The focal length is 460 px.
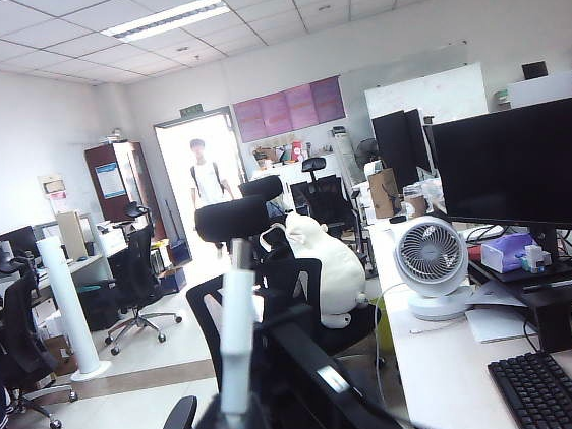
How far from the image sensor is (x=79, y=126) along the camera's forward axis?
5958mm

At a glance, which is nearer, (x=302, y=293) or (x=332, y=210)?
(x=302, y=293)

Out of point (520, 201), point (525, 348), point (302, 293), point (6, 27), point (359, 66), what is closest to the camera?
point (525, 348)

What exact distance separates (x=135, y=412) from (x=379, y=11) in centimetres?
579.4

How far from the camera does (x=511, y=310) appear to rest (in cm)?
136.9

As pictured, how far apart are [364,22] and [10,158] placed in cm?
477.5

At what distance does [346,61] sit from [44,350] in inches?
207.55

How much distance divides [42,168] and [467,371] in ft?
16.532

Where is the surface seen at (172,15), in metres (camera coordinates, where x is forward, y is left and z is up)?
(4.508, 1.092, 1.914)

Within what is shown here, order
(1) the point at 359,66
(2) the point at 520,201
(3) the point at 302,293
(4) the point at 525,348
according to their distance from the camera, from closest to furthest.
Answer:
(4) the point at 525,348 → (2) the point at 520,201 → (3) the point at 302,293 → (1) the point at 359,66

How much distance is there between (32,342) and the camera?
3.015 metres

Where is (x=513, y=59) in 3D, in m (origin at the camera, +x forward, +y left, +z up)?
(6.158, -2.984, 2.035)

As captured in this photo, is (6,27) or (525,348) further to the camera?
(6,27)

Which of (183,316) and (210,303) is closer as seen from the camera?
(210,303)

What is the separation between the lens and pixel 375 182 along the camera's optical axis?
3.250m

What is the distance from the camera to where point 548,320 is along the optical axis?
1124 millimetres

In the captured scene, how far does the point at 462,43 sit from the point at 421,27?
581 mm

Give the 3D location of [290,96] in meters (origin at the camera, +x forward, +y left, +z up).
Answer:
(6.753, -0.066, 1.720)

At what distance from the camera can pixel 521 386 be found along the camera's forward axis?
966mm

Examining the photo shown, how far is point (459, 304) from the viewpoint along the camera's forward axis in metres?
1.445

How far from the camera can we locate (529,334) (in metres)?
1.209

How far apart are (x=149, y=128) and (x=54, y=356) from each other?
13.859ft

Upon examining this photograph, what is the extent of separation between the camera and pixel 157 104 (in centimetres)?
695.4
